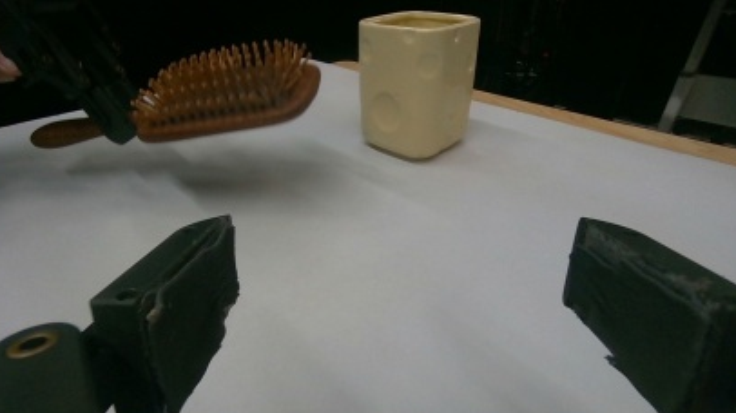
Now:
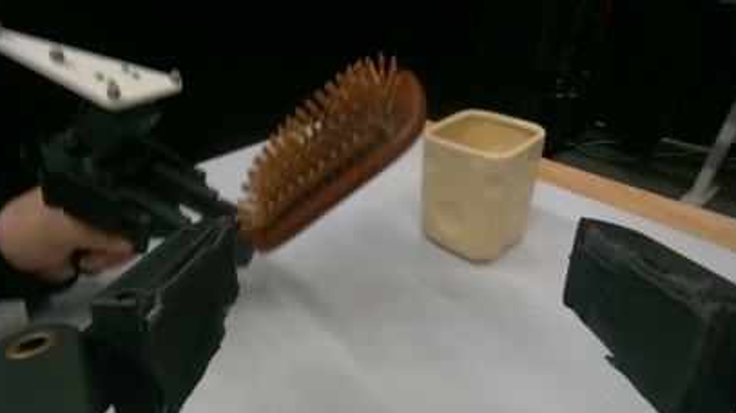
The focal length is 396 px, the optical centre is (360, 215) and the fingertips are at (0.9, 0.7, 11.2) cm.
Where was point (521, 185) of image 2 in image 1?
[456, 72]
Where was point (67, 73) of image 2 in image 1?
out of view
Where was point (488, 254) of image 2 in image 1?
[427, 152]
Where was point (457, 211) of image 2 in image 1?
[394, 101]
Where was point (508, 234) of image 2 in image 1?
[447, 130]
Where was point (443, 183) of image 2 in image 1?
[378, 73]
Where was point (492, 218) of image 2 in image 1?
[427, 102]
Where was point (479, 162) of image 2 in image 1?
[411, 38]
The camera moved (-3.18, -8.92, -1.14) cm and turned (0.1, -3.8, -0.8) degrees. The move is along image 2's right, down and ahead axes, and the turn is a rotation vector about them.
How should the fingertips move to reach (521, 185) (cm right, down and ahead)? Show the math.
Same point in image 1: (456, 72)
Lens distortion: small
With the camera's turn undone = (456, 72) rotated by (-0.1, 3.8, 0.8) degrees = (486, 72)
Parallax in y = 72 - 185 = -113 px
Pixels from centre = 72 - 215 = -143 px
Depth = (focal length · move down - pixels from centre · move ahead) / parallax = (396 · (-8.92) - (-143) · (-1.14)) / (-113) = (-3532.32 - 163.02) / (-113) = -3695.34 / (-113) = 32.7 cm
Right of the camera = (x - centre x) · depth / focal length = (521 - 360) · 32.7 / 396 = 13.3 cm
Down from the camera = (y - centre y) · depth / focal length = (185 - 215) · 32.7 / 396 = -2.5 cm
From the fingertips = (right, down, depth) - fingertips = (13.3, -2.5, 32.7) - (0.9, 0.7, 11.2) = (12.4, -3.2, 21.5) cm
Is that point where the fingertips would close? no
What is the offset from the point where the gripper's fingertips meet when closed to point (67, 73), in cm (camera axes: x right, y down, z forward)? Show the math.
Same point in image 1: out of view, so can't triangulate
Estimated depth ≈ 20.3 cm
Right of the camera ≈ -15.2 cm
Down from the camera ≈ -7.4 cm
From the fingertips = (right, down, depth) - fingertips = (-15.2, -7.4, 20.3) - (0.9, 0.7, 11.2) = (-16.1, -8.1, 9.1) cm
Is that point where the fingertips would close? no
